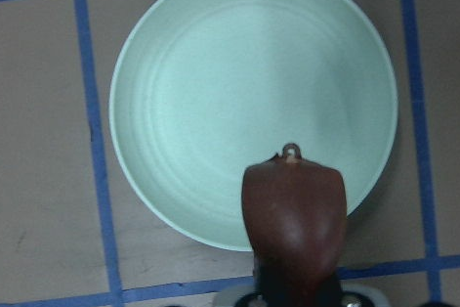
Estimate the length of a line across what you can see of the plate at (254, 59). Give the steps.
True span ~ 20.1 cm
Edge pixels: (116, 152), (386, 51)
Apparent span = sqrt((386 - 116)**2 + (152 - 51)**2) = 288 px
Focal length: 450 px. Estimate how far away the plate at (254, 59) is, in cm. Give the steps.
Depth = focal length * true span / apparent span = 450 * 20.1 / 288 = 31.4 cm
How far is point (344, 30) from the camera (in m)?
0.33
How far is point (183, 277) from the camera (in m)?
0.35
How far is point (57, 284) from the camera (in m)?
0.35
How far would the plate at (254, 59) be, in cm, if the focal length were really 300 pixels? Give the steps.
Depth = focal length * true span / apparent span = 300 * 20.1 / 288 = 20.9 cm
